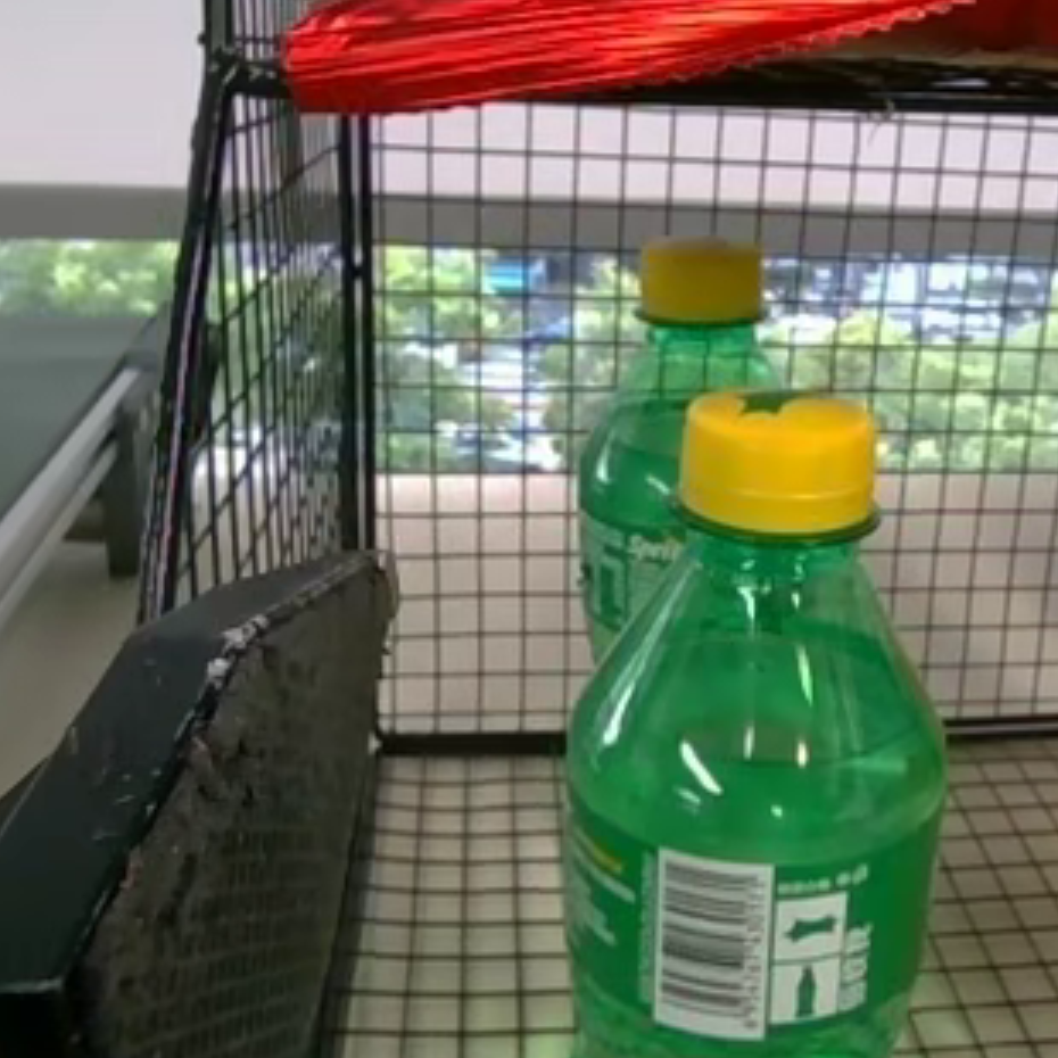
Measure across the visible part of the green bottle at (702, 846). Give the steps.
True size: about 5.7 cm
Endpoints: (569, 844), (934, 851)
Size in the image = sqrt((934 - 569)^2 + (851 - 844)^2) = 365 px
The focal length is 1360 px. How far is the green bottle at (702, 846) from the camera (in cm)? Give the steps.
Distance from the camera = focal length * true size / size in the image = 1360 * 5.7 / 365 = 21.2 cm
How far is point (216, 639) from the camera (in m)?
0.075
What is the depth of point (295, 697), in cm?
8.2
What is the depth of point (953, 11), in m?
0.169
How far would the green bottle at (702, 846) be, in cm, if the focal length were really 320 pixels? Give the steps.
Distance from the camera = focal length * true size / size in the image = 320 * 5.7 / 365 = 5.0 cm
